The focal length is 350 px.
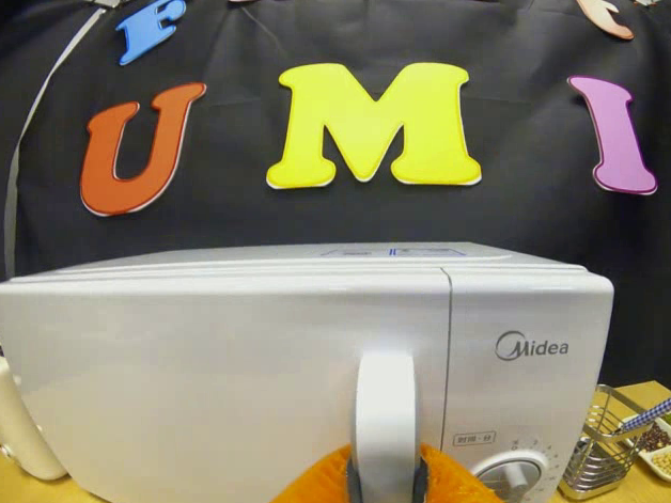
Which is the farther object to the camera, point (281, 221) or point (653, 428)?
point (281, 221)

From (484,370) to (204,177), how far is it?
0.57 meters

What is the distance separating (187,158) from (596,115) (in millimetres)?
739

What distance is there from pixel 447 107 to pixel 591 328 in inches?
20.89

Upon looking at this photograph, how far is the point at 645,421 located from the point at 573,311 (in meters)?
0.20

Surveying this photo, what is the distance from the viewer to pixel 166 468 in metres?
0.13

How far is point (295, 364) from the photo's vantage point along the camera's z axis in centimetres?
11.5

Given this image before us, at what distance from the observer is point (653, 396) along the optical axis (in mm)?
285

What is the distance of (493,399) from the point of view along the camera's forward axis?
0.348ft

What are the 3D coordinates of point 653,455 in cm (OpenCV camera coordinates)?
(31.1, 22.0, 16.4)

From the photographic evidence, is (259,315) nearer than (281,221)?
Yes

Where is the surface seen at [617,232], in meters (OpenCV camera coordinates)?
(0.472, -0.060, 0.439)

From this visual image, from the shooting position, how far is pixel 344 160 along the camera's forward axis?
1.750ft

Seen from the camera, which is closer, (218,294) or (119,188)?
(218,294)

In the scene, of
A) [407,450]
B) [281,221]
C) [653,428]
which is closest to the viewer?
[407,450]

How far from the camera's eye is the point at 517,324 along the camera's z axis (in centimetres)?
10.3

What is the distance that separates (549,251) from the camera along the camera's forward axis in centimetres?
46.4

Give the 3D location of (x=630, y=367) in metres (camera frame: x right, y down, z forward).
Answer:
(0.536, 0.224, 0.414)

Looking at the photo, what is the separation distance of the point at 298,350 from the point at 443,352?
51 millimetres

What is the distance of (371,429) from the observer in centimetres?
9.1

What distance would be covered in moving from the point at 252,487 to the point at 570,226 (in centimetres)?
56.5

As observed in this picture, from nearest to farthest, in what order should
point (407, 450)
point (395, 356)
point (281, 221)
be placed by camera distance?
point (407, 450)
point (395, 356)
point (281, 221)

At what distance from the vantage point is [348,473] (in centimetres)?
9.1
